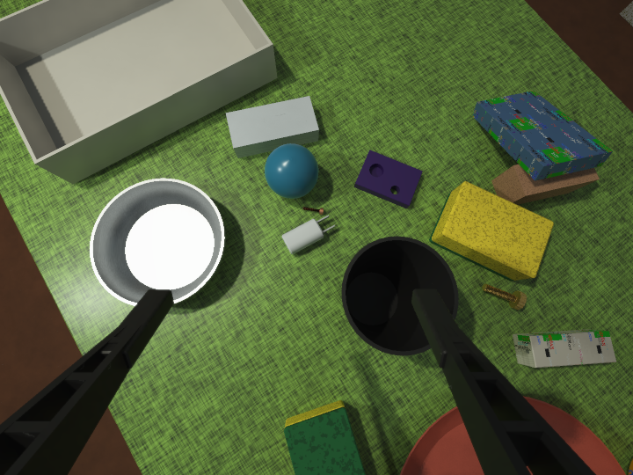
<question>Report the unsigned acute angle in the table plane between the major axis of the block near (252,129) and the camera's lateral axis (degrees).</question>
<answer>14</answer>
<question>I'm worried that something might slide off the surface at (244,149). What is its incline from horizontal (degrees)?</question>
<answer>89</answer>
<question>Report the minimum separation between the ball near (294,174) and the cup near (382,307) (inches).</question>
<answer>3.7</answer>
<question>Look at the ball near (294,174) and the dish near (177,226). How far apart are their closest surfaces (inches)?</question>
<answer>2.2</answer>
